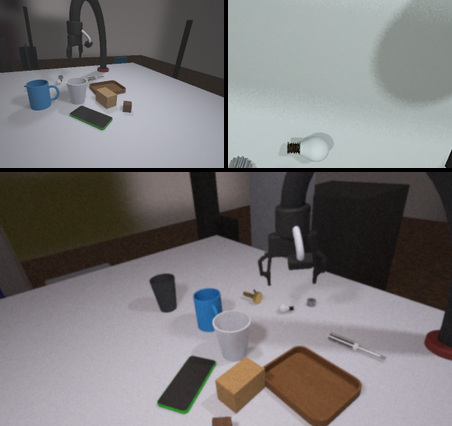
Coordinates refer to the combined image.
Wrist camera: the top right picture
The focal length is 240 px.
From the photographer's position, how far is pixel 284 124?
0.252 m

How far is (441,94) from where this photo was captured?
261mm

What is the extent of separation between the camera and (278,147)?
10.36 inches

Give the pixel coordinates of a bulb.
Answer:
[311,148]

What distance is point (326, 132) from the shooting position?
0.863 ft
